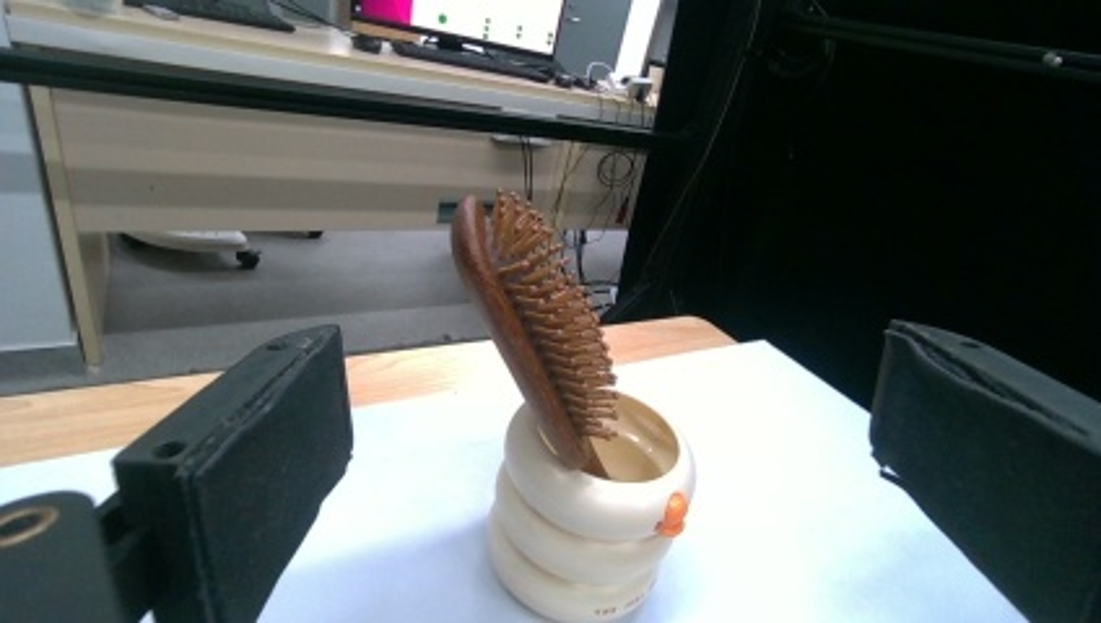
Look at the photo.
Prompt: What would the coordinates of the brown wooden hairbrush be in the camera's reference frame (x right, y up, z forward), in mm?
Response: (-17, 24, 217)

